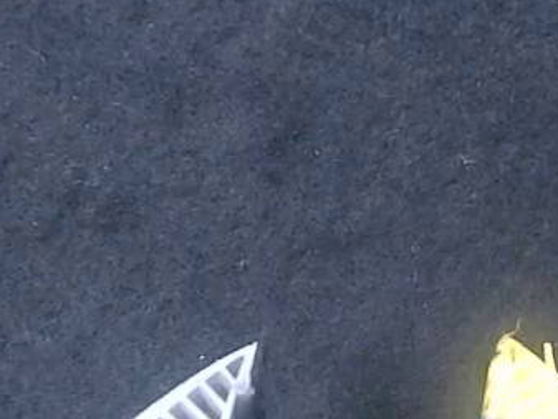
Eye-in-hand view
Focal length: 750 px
Q: What is the depth value of the bare black table at <335, 75> in centimeters? A rough figure will do.
A: about 19 cm
Q: How far off is pixel <149, 181> from whoever took this picture in centimeters? A rough figure will do.
A: about 18 cm
Q: Under 43 cm from the camera, pixel <0, 12>? Answer yes or no.
A: yes
Q: Compute the depth of pixel <125, 337> in camera coordinates. (in centimeters) A rough figure will do.
A: about 17 cm
Q: how far between pixel <0, 12> and the bare black table at <335, 75>
(in centimeters) A rough figure will do.
A: about 8 cm
Q: distance from camera to pixel <181, 19> in centimeters? A rough figure will do.
A: about 19 cm
Q: what depth is pixel <96, 20> at
(in centimeters) A rough figure will do.
A: about 19 cm
